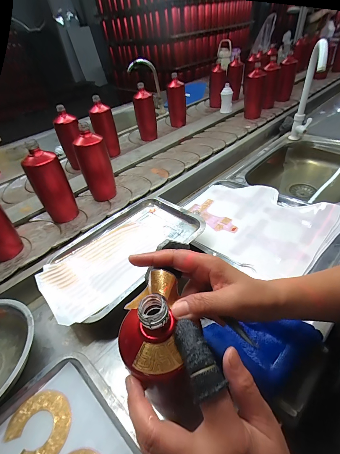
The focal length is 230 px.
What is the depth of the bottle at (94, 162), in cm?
64.7
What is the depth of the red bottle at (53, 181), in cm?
59.2
